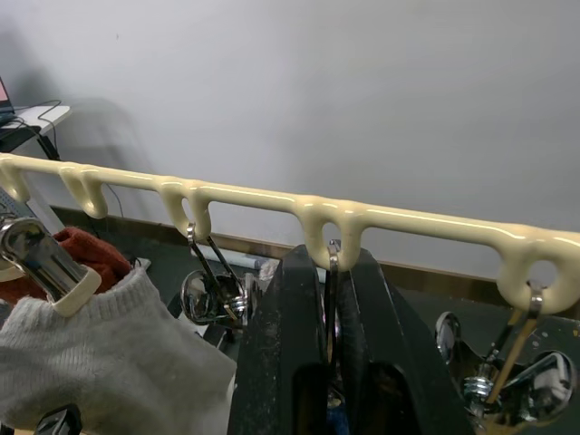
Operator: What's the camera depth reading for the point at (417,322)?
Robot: Depth: 6.7 cm.
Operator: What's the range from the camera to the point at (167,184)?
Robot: Around 9.7 cm.
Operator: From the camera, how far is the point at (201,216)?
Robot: Its depth is about 9.9 cm.
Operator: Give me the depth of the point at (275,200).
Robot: Depth: 8.5 cm.
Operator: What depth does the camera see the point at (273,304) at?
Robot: Maybe 7.2 cm.
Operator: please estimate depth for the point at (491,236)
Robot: 7.4 cm.
